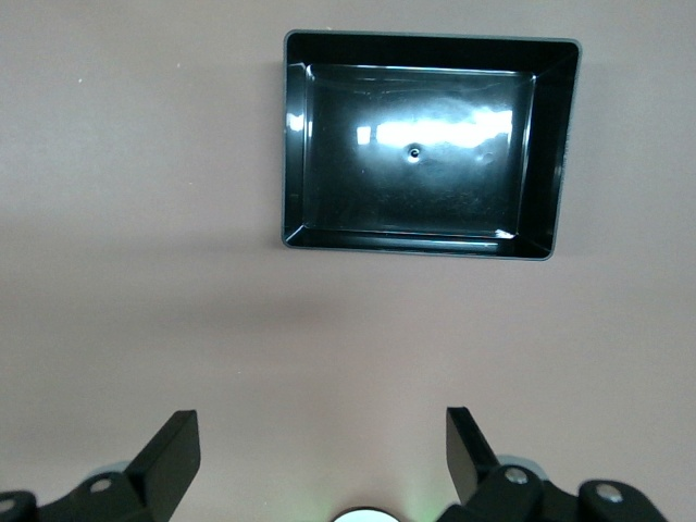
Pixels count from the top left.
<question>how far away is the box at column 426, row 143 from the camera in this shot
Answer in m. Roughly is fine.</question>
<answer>About 0.57 m.</answer>
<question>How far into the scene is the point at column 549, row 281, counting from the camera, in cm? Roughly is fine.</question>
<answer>The depth is 59 cm.</answer>
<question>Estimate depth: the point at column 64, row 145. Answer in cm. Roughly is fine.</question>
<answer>I'd say 59 cm.</answer>
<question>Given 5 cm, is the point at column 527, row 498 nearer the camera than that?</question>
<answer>No.</answer>
